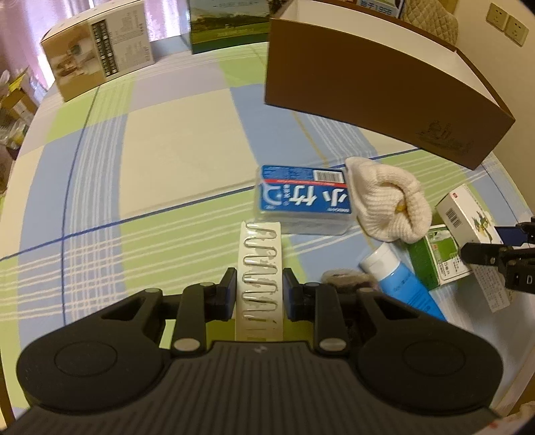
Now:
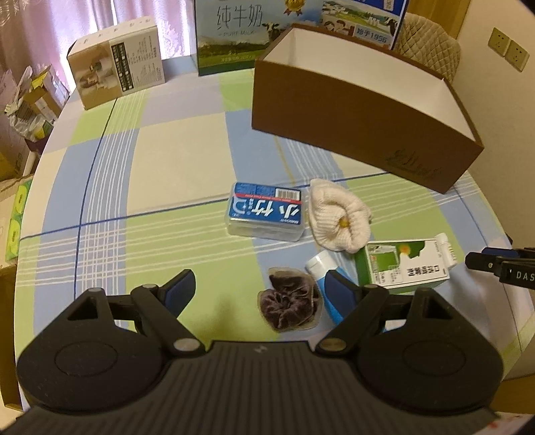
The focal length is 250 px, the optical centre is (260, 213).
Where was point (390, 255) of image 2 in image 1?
[448, 241]
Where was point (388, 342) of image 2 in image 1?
on the gripper
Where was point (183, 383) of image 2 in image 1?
on the gripper
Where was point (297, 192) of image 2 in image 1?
[339, 174]
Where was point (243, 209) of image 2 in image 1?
[278, 199]
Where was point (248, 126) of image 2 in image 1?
[260, 102]
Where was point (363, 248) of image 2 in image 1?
[424, 236]
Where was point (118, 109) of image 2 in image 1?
[102, 96]
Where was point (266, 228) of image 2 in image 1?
[309, 220]
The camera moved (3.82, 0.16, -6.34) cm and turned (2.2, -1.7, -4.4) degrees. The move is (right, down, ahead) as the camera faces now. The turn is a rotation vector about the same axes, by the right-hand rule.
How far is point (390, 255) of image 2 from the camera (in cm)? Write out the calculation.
In image 1: (448, 241)
Lens distortion: too large to triangulate
Depth: about 23.8 cm
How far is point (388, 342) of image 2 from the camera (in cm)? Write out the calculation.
In image 1: it moves with the camera, so can't triangulate
Depth: about 5.6 cm
